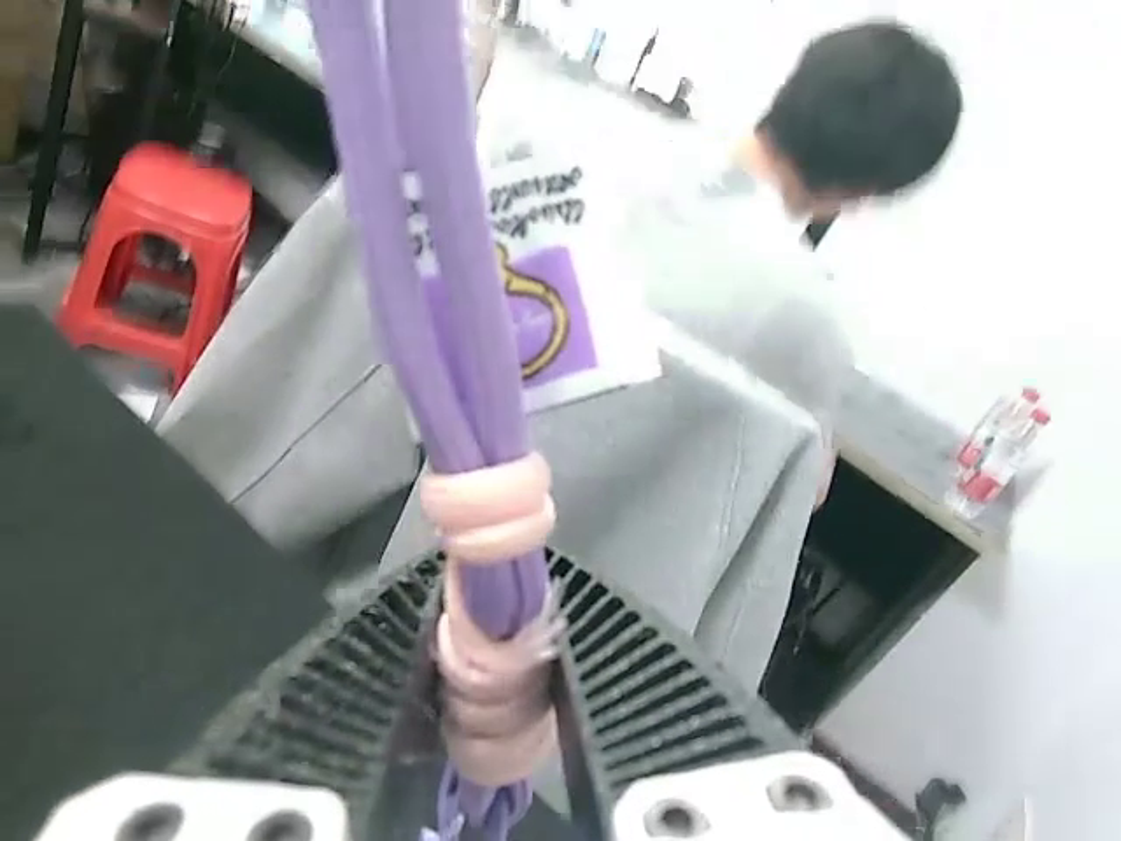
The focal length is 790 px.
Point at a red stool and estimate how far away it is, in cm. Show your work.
Location: (197, 205)
Opposite edges: (122, 353), (204, 167)
Size in pixels = √((204 - 122)² + (353 - 167)²) = 203 px
Real size ≈ 46.6 cm
Distance from the camera = focal length × real size / size in pixels = 790 × 46.6 / 203 = 181.3 cm
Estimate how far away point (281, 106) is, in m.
2.255
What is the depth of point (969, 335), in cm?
191.0
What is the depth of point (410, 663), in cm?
9.7
